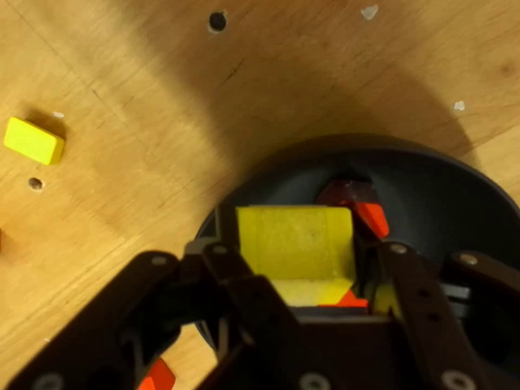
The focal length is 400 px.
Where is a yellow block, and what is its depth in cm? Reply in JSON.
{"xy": [297, 237], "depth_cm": 14.4}
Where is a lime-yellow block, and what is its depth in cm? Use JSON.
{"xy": [30, 140], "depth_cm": 23.0}
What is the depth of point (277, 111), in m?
0.228
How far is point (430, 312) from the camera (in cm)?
9.0
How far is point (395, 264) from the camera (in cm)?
11.7
